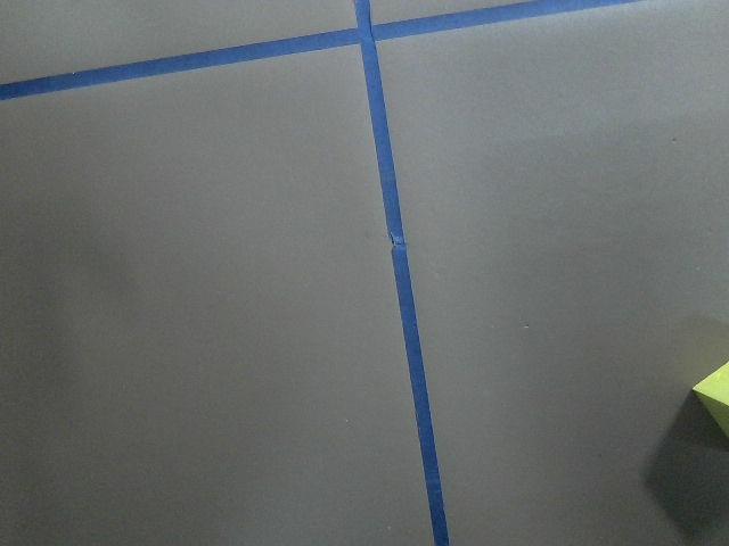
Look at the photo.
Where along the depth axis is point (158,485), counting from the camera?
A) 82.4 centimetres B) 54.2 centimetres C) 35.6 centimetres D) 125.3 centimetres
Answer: C
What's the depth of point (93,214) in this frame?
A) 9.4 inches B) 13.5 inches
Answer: B
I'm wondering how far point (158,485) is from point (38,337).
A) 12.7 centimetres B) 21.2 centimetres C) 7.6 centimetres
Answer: A
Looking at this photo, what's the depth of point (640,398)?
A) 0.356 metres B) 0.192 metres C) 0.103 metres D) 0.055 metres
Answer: A
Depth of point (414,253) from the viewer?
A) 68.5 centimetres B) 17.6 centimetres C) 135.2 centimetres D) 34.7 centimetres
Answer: D
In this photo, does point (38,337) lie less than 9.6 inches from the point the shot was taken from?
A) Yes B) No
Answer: B
